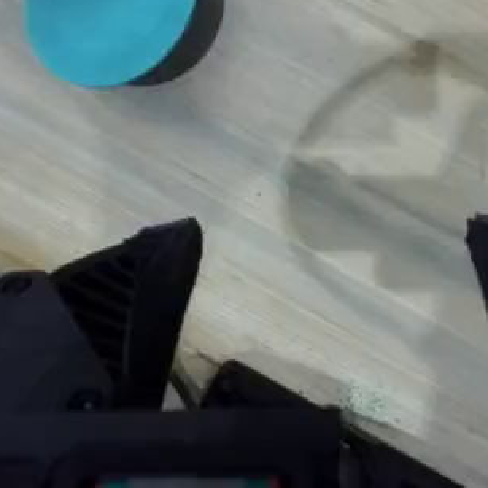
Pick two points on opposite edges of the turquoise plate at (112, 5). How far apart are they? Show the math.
Real size ~ 11.5 cm
Edges: (26, 1), (223, 1)
Size in the image = 223 - 26 = 197 px
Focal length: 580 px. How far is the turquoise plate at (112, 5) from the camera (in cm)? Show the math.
Distance from the camera = focal length * real size / size in the image = 580 * 11.5 / 197 = 33.9 cm
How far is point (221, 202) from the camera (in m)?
0.382
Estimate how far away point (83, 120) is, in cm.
38.2
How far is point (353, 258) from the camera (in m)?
0.379
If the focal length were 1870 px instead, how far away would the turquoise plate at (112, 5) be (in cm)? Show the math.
Distance from the camera = focal length * real size / size in the image = 1870 * 11.5 / 197 = 109.2 cm
